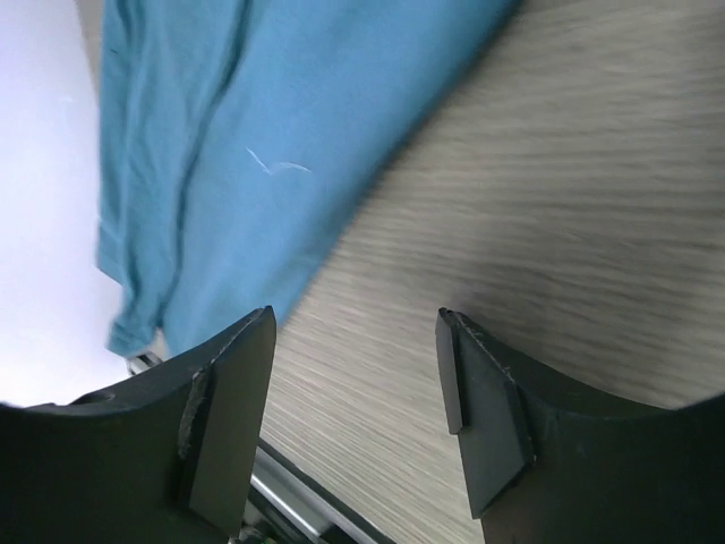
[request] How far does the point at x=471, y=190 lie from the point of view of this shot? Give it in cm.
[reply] 13.2cm
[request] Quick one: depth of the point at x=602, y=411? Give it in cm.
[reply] 6.8cm
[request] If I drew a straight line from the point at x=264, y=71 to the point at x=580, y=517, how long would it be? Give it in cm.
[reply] 18.5cm
